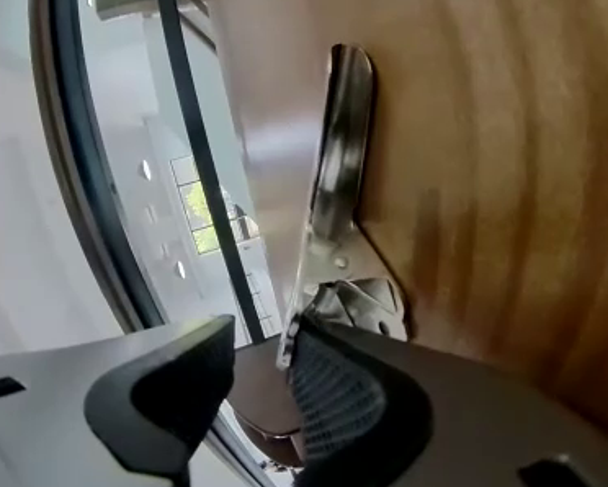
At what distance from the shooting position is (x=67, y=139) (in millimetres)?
247

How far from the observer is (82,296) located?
340.4cm

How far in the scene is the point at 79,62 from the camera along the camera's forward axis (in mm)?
224

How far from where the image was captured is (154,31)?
1.204m

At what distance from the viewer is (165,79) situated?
137.3 cm

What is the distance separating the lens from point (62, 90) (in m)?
0.218

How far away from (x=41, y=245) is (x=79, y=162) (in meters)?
4.274

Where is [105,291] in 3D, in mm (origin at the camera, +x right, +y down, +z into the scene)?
(-345, 100, 358)

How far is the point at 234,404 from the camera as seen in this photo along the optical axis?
1.063 feet

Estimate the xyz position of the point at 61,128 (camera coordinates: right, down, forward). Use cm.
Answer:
(-36.4, -16.1, 23.7)

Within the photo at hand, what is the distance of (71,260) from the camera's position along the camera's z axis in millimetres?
3239

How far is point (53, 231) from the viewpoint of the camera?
2.843 meters

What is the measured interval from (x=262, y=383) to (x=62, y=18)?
662mm

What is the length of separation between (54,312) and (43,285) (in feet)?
1.585

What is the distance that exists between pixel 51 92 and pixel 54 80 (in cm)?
1.9

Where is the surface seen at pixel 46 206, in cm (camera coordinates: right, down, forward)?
(-414.4, -41.1, 270.4)
